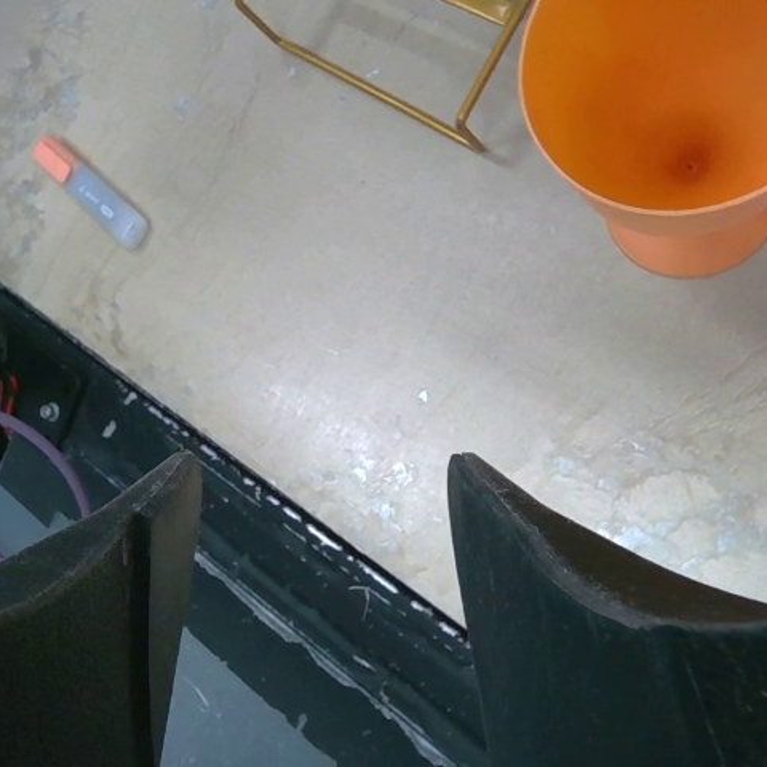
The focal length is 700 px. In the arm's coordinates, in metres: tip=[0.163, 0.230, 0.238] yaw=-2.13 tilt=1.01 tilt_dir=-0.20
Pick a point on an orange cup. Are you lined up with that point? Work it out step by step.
Orange cup: at (692, 96)
Where the gripper would land, going straight down: (549, 433)
Gap right in the picture ≈ 0.069 m
Gap up in the picture ≈ 0.123 m
Picture right, in the arm's axes = (cos(yaw), sin(yaw)) = (cos(-2.13), sin(-2.13)) = (-0.531, -0.848)
Picture up, in the arm's axes = (-sin(yaw), cos(yaw)) = (0.848, -0.531)
Move = gap right × picture right + gap up × picture up = 0.069 × (-0.531, -0.848) + 0.123 × (0.848, -0.531) = (0.068, -0.124) m
Target = tip + move = (0.163, 0.230) + (0.068, -0.124) = (0.231, 0.106) m
Distance to move = √(0.068² + (-0.124)²) = 0.141 m
Lined up (within 0.02 m)? 0.141 ≥ 0.02, so no
